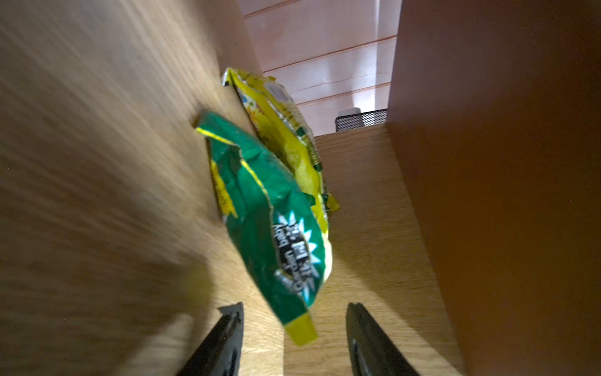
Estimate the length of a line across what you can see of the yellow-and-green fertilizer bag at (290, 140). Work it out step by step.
Physical size ≈ 15.6 cm
Opposite edges: (243, 70), (336, 209)
Size in the image = √((336 − 243)² + (209 − 70)²) = 167 px
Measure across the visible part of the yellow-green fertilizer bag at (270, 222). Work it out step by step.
Physical size ≈ 3.9 cm
Opposite edges: (230, 237), (311, 209)
Size in the image = √((311 − 230)² + (237 − 209)²) = 86 px
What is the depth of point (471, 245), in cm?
12.9
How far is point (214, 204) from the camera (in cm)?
11.2
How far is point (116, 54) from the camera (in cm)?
6.6
